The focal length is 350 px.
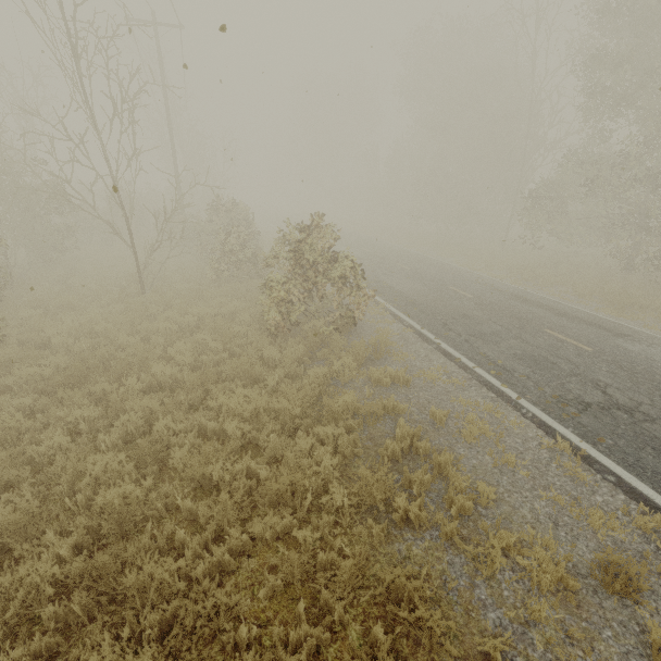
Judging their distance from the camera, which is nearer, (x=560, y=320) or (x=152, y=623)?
(x=152, y=623)

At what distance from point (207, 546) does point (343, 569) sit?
70.1 inches

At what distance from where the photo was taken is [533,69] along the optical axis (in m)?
20.9

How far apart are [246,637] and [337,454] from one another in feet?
8.51

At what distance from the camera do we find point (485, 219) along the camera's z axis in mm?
29890

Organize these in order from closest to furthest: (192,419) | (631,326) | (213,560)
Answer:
(213,560), (192,419), (631,326)

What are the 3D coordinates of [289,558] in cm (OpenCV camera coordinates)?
(-50, 279, 423)

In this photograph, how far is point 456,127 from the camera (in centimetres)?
2882

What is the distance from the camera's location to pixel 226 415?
6387mm

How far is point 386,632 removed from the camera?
357cm

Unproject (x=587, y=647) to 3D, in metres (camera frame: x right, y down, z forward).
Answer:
(2.54, 3.12, 3.34)

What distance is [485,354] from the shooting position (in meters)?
8.93

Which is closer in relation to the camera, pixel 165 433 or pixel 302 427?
pixel 165 433

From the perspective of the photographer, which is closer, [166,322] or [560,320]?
[166,322]

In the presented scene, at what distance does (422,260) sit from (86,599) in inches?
793

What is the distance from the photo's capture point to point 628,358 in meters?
8.89

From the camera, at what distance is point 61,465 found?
16.4ft

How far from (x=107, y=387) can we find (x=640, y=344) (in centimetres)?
1370

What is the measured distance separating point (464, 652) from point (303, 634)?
1.59m

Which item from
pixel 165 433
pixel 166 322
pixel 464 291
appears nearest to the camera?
pixel 165 433

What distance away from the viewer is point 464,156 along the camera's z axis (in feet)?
90.3

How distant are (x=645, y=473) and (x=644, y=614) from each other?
7.88 feet

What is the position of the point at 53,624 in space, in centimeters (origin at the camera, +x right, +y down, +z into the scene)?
(-279, 297, 352)
